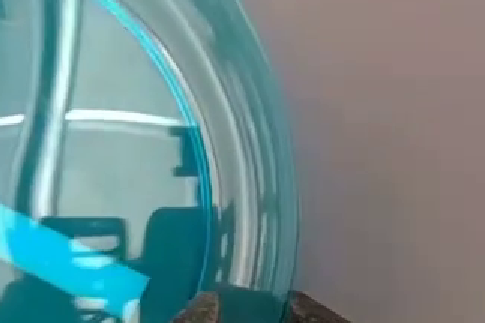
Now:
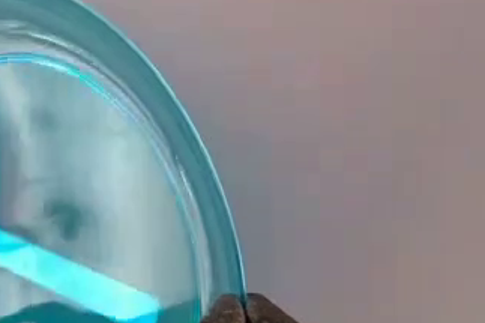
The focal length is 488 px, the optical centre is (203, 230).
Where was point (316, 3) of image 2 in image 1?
out of view
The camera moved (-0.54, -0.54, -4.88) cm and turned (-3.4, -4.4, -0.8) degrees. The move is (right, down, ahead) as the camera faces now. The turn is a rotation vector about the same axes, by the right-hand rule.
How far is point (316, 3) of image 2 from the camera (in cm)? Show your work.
In image 1: out of view, so can't triangulate
Depth ≈ 14.4 cm
